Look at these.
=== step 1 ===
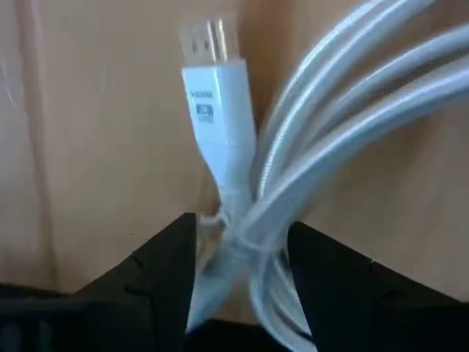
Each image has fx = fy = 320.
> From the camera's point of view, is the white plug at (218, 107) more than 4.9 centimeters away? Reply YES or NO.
YES.
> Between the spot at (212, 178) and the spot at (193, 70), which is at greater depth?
Ranking the spot at (212, 178) and the spot at (193, 70) by depth, the farther comes out as the spot at (212, 178).
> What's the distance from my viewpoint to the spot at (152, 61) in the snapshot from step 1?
Looking through the camera, the spot at (152, 61) in the snapshot from step 1 is about 9.0 centimeters away.
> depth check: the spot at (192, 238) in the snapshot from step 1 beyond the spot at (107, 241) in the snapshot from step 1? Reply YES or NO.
NO.
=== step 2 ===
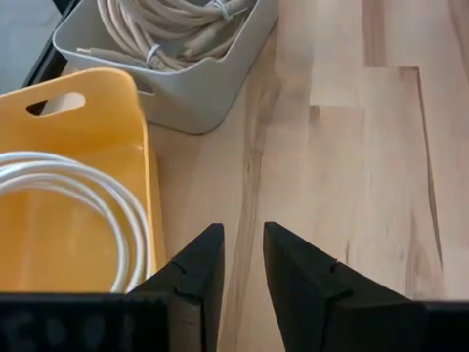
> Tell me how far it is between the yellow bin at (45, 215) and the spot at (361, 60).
As the crow flies, the yellow bin at (45, 215) to the spot at (361, 60) is 30.6 centimeters.
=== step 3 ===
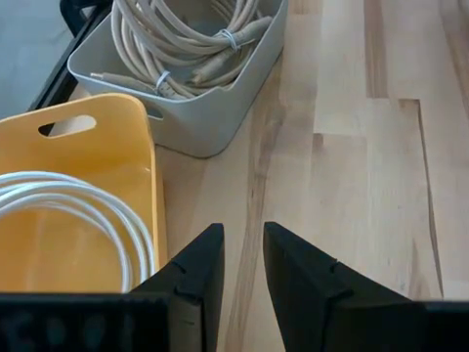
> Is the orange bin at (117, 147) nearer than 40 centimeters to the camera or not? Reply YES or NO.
YES.
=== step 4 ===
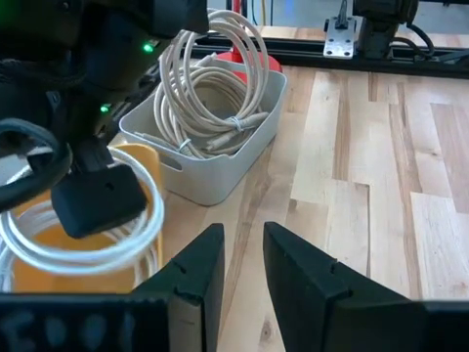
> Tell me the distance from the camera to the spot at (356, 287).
In this image, the depth of the spot at (356, 287) is roughly 6.3 centimeters.
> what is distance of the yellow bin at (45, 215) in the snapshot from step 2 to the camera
The camera sees the yellow bin at (45, 215) in the snapshot from step 2 at a depth of 25.5 centimeters.
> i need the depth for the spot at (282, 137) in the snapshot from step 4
Looking through the camera, the spot at (282, 137) in the snapshot from step 4 is about 45.3 centimeters away.
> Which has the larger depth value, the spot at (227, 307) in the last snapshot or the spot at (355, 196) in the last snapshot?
Between the spot at (227, 307) in the last snapshot and the spot at (355, 196) in the last snapshot, the one lying at greater depth is the spot at (355, 196) in the last snapshot.
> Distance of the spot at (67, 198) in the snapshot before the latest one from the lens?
The estimated depth of the spot at (67, 198) in the snapshot before the latest one from the camera is 23.6 centimeters.
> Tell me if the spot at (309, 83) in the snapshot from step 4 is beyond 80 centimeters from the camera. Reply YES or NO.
NO.
